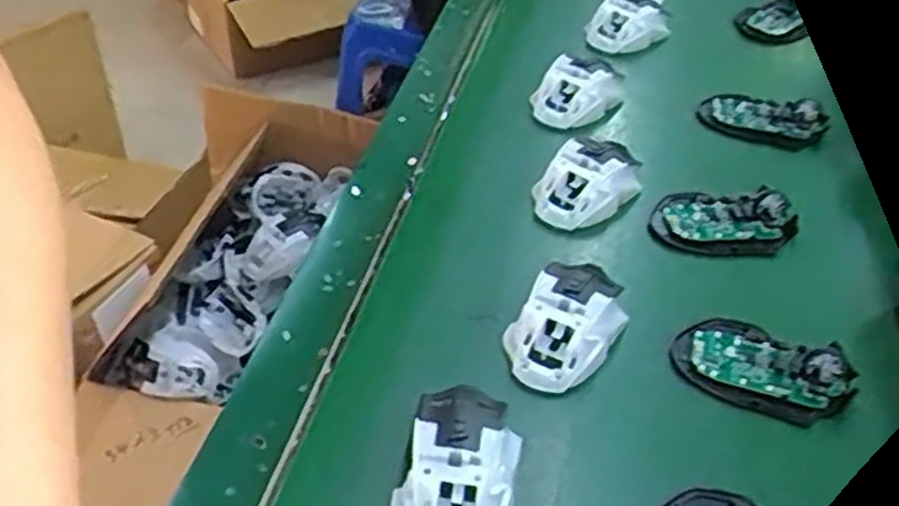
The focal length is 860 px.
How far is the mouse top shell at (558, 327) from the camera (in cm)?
58.6
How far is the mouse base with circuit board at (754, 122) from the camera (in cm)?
79.5
